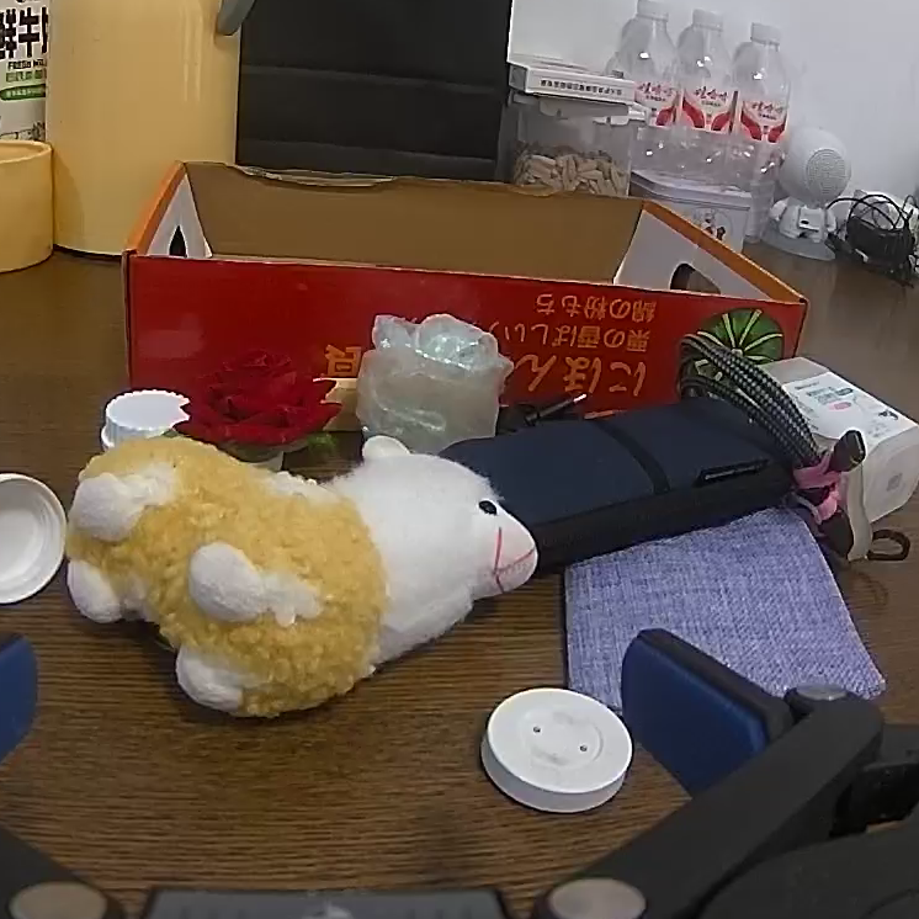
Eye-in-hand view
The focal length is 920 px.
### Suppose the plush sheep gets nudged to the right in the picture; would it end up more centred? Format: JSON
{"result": "yes"}

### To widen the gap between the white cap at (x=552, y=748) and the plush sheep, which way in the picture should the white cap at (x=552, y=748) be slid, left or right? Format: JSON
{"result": "right"}

